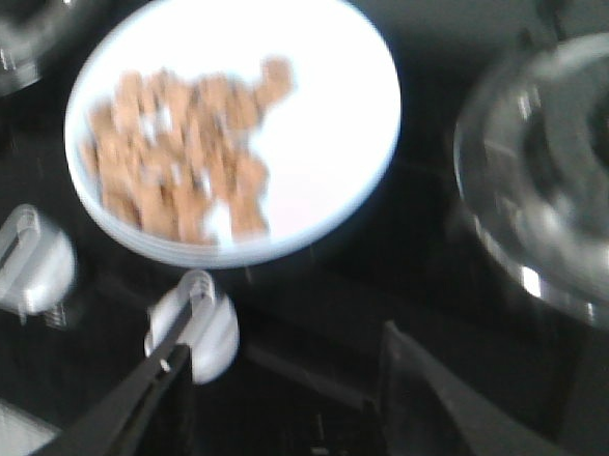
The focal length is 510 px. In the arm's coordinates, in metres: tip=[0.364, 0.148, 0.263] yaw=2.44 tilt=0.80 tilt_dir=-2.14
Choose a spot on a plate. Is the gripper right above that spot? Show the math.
Plate: at (324, 142)
Where the gripper would land: (326, 426)
Gap right in the picture: about 0.008 m
Gap up in the picture: about 0.151 m
Picture right, in the arm's axes = (cos(yaw), sin(yaw)) = (cos(2.44), sin(2.44)) = (-0.764, 0.645)
Picture up, in the arm's axes = (-sin(yaw), cos(yaw)) = (-0.645, -0.764)
Move = gap right * picture right + gap up * picture up = 0.008 * (-0.764, 0.645) + 0.151 * (-0.645, -0.764) = (-0.104, -0.110) m
Goal = tip + move = (0.364, 0.148) + (-0.104, -0.110) = (0.260, 0.038) m
Distance to move = sqrt((-0.104)^2 + (-0.110)^2) = 0.151 m
Lined up (within 0.02 m)? 0.151 >= 0.02, so no
